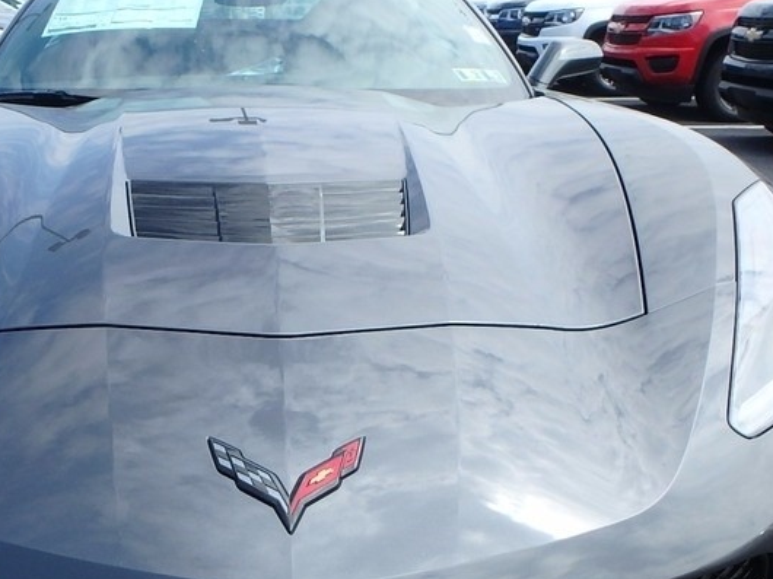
Seen from the camera, of the car windshield seen at [250, 29] and the gray sports car seen at [267, 407] the further one is the car windshield.
The depth of the corvette front hood seen at [98, 258] is 8 ft.
The windshield paper tag seen at [127, 8] has a depth from the camera of 12 ft.
